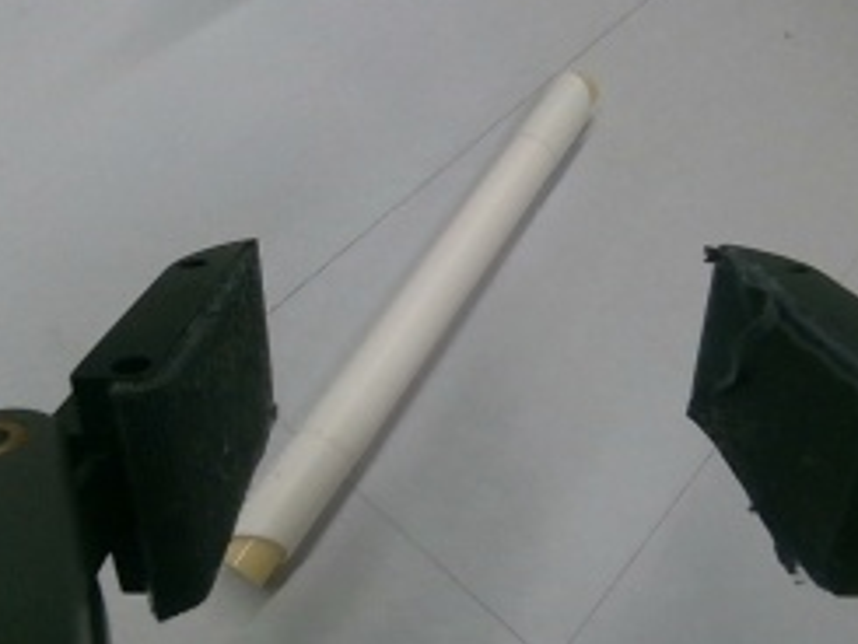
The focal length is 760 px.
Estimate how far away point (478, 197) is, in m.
0.177
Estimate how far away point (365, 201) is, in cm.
18.4
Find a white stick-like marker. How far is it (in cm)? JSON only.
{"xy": [429, 302], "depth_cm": 16.5}
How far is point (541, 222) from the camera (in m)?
0.185
